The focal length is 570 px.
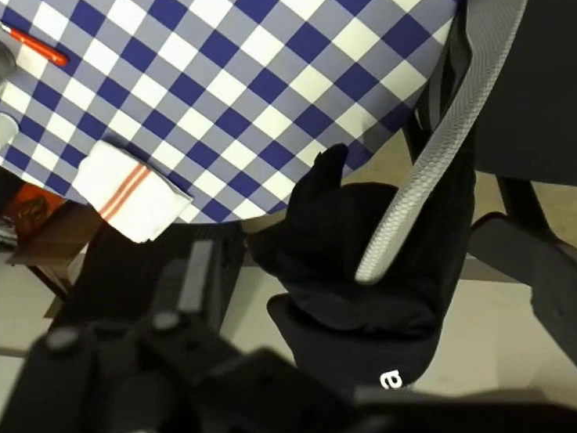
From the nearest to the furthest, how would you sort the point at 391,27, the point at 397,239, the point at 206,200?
the point at 397,239 → the point at 391,27 → the point at 206,200

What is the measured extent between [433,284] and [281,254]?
0.128m

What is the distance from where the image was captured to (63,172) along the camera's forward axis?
0.988 metres

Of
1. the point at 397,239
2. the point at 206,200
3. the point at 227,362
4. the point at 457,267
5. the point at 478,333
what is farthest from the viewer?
the point at 478,333

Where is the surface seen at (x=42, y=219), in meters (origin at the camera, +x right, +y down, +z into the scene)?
(-0.832, 0.010, 1.913)

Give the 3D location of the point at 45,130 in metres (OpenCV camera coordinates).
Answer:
(-0.398, -0.141, 0.923)

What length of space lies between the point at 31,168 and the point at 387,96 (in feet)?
2.106

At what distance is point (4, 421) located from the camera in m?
0.086

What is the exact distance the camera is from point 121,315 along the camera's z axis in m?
1.635

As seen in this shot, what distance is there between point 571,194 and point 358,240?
1458 millimetres

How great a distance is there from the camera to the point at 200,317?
12.0 centimetres

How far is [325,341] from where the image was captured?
488 millimetres

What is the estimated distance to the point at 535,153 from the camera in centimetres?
103.3

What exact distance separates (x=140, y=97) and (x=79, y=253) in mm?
1214

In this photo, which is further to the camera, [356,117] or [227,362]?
[356,117]

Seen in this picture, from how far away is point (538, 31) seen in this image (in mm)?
879

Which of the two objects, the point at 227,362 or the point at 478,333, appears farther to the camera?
the point at 478,333

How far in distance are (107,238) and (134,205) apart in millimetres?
998

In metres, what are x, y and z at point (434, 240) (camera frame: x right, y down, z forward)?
(0.131, 0.021, 0.522)

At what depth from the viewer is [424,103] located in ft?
2.308

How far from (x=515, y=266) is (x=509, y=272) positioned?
0.98 inches

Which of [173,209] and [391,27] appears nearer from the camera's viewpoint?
[391,27]

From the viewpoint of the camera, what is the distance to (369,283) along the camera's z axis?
1.484 ft
